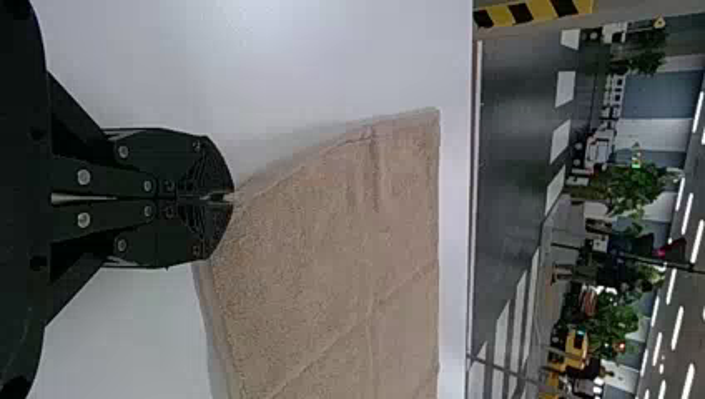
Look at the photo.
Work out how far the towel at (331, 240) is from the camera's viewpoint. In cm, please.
32
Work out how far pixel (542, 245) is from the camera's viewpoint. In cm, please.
610
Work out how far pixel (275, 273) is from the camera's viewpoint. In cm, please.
27
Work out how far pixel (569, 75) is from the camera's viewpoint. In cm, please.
639
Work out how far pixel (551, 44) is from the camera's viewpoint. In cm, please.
487
